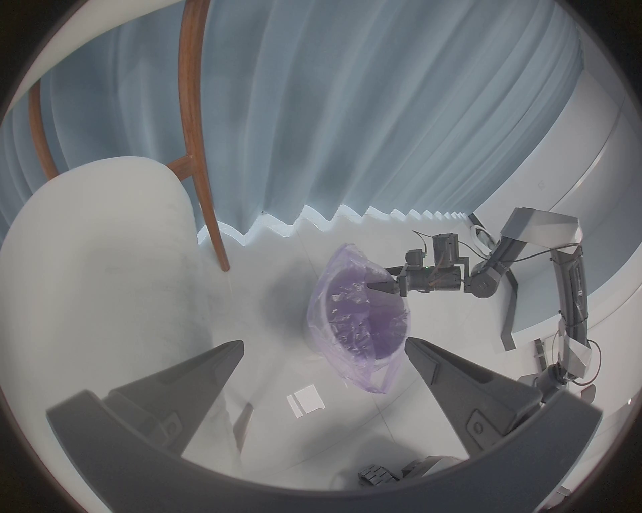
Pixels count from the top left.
Operator: The point at (302, 334) and the point at (315, 311): which one is nearer to the camera? Reply in plain English.
Robot: Between the point at (315, 311) and the point at (302, 334), the nearer to the camera turns out to be the point at (315, 311).
Operator: am i right that the point at (466, 249) is further from camera than the point at (320, 325)
Robot: Yes
Operator: State how much farther from the camera the point at (229, 281) is than the point at (270, 137). Reply in plain English.
Robot: The point at (229, 281) is more remote from the camera than the point at (270, 137) by 11.3 cm.
Operator: How far back from the lens is the point at (404, 367)? Reply in plain English.
Robot: The camera is separated from the point at (404, 367) by 54.1 cm.
